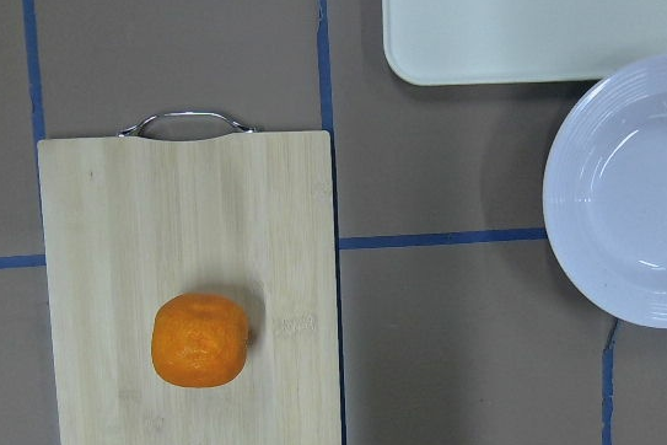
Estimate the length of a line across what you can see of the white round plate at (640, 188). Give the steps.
Real span ≈ 21.1 cm
Edges: (638, 62), (638, 323)
Apparent span = 323 - 62 = 261 px
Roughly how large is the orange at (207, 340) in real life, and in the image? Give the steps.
Real span ≈ 7.1 cm
Edges: (152, 340), (247, 340)
Apparent span = 247 - 152 = 95 px
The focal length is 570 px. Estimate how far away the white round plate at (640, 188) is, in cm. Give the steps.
Depth = focal length · real span / apparent span = 570 · 21.1 / 261 = 46.1 cm
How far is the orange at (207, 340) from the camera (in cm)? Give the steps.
Depth = focal length · real span / apparent span = 570 · 7.1 / 95 = 42.6 cm
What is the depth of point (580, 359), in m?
0.506
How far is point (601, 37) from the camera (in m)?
0.477
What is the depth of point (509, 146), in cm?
48.4
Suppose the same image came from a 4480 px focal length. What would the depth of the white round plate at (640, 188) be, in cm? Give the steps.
Depth = focal length · real span / apparent span = 4480 · 21.1 / 261 = 362.2 cm
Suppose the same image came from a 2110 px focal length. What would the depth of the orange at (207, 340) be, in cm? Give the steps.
Depth = focal length · real span / apparent span = 2110 · 7.1 / 95 = 157.7 cm
